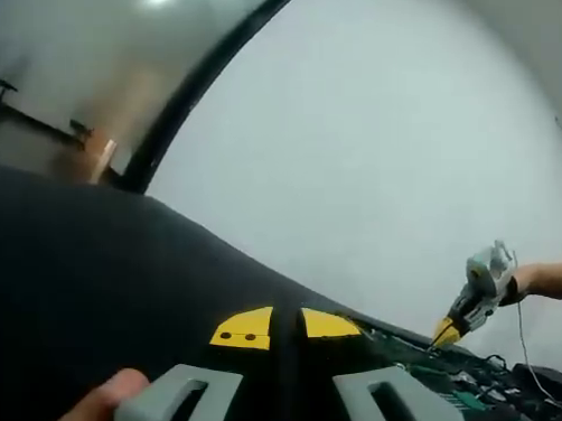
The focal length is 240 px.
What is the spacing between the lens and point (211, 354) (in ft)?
0.237

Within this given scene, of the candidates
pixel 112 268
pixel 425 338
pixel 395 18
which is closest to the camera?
pixel 112 268

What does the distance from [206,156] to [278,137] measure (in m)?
0.189

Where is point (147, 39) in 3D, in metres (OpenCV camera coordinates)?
(-0.274, -0.334, 0.323)

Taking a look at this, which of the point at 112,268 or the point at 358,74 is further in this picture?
the point at 358,74

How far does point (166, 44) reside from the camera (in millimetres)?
379

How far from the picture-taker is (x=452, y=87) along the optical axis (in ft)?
1.961

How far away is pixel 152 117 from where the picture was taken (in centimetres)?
51.1

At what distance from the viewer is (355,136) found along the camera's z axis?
585mm

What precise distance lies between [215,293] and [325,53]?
686 millimetres

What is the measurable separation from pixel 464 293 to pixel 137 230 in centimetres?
54.2

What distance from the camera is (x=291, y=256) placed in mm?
579

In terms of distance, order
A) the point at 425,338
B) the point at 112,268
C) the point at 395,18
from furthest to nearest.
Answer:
1. the point at 395,18
2. the point at 425,338
3. the point at 112,268

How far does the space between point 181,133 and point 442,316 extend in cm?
96.4

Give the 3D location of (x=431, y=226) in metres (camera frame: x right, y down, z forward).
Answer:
(0.435, 0.050, 0.588)

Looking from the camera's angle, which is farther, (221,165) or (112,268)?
(221,165)

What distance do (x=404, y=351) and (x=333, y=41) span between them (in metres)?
0.797

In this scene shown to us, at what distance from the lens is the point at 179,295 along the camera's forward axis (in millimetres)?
214

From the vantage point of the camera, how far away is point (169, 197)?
1.876ft

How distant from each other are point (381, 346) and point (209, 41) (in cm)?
74.9

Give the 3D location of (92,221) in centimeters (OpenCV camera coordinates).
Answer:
(-23.4, 1.5, 22.5)

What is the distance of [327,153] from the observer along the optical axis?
1.913 feet

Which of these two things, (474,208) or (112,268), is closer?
(112,268)
